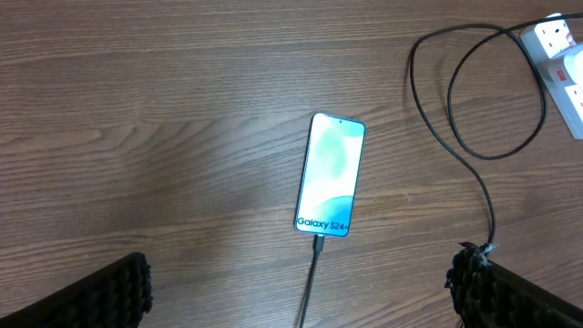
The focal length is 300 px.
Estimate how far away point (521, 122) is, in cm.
46.8
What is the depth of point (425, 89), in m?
0.434
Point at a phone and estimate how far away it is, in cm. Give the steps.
Pixel: (337, 132)
Edges: (320, 233), (340, 118)
Size in pixels = √((340 − 320)² + (233 − 118)²) = 117 px
Real size ≈ 15.7 cm
Depth = focal length × real size / size in pixels = 300 × 15.7 / 117 = 40.3 cm
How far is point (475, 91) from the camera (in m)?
0.451
